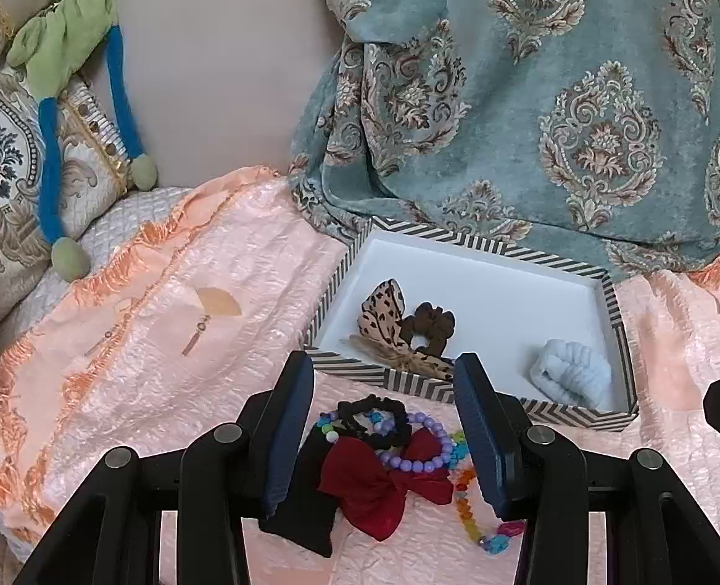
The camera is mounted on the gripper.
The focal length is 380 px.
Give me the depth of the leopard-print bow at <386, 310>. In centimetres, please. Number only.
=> 35.8
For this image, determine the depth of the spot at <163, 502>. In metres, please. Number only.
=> 0.066
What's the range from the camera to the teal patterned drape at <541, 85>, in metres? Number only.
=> 0.442
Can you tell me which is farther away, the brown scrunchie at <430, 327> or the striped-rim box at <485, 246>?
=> striped-rim box
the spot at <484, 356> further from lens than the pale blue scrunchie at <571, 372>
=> Yes
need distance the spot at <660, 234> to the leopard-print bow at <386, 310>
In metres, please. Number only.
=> 0.474
